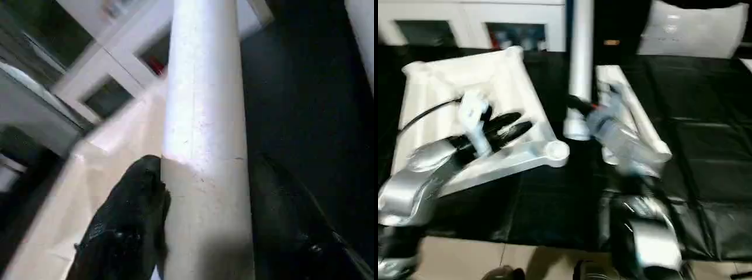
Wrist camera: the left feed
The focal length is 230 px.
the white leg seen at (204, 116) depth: 9 cm.
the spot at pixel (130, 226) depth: 6 cm.
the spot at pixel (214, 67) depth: 10 cm.
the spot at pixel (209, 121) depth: 9 cm.
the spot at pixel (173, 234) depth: 8 cm.
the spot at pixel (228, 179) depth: 8 cm.
